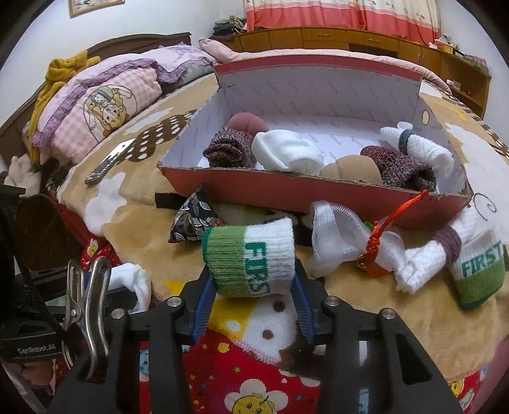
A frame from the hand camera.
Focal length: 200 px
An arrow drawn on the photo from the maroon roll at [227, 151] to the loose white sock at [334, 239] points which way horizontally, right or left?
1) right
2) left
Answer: 1
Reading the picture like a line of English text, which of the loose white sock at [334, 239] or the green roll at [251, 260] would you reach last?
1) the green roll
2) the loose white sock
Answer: 2
